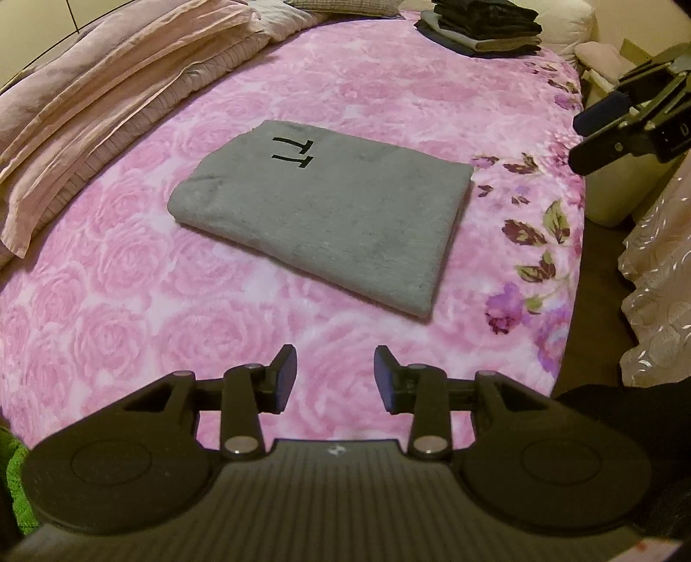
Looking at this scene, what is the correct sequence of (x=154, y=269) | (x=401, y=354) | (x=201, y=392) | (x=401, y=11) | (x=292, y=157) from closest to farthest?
(x=201, y=392) < (x=401, y=354) < (x=154, y=269) < (x=292, y=157) < (x=401, y=11)

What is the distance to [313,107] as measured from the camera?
1.772 feet

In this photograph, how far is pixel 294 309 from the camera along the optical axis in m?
0.322

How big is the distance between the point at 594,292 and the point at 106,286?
1.309 meters

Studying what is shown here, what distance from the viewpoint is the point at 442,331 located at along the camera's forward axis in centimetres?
29.6

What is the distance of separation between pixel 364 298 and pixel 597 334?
0.954 meters

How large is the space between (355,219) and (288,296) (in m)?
0.114

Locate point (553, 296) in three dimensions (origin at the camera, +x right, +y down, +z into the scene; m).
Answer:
(0.238, 0.028, 0.303)

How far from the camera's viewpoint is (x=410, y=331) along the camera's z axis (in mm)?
299

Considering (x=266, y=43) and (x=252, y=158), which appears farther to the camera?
(x=266, y=43)

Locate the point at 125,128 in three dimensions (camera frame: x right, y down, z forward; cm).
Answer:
(-43.1, -28.7, 48.9)

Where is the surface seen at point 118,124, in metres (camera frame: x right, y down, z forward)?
(-0.439, -0.290, 0.471)

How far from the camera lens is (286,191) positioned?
391 mm

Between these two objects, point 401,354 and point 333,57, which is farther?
point 333,57

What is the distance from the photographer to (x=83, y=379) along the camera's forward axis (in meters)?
0.279

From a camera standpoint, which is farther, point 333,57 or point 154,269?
point 333,57

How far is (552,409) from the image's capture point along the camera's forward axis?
0.065 metres

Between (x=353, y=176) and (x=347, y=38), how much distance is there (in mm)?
669

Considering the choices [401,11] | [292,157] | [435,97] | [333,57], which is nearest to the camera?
[292,157]

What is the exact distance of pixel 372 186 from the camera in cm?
38.6

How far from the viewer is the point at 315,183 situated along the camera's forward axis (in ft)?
1.295

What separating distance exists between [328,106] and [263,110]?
0.414ft

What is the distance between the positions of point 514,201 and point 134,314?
0.506 metres
